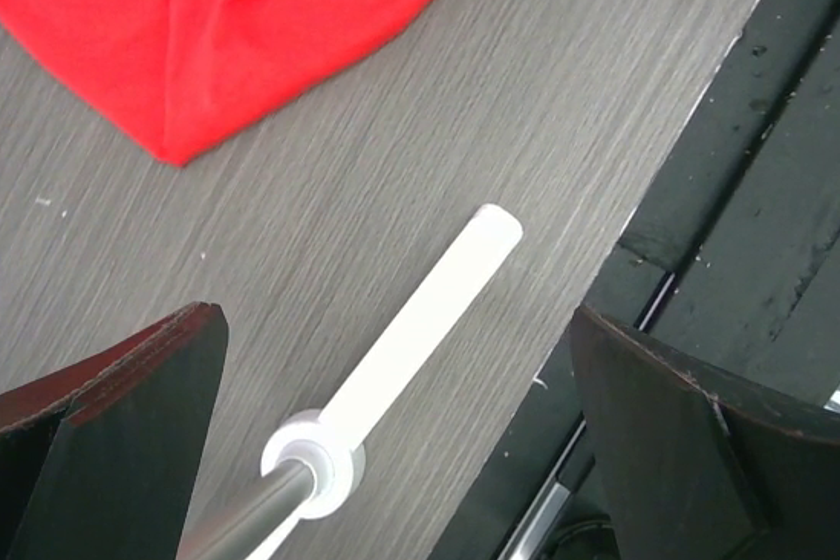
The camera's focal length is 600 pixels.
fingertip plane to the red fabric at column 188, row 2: 264 mm
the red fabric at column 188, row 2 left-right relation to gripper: left
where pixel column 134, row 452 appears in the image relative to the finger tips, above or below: below
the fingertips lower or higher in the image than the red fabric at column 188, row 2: lower
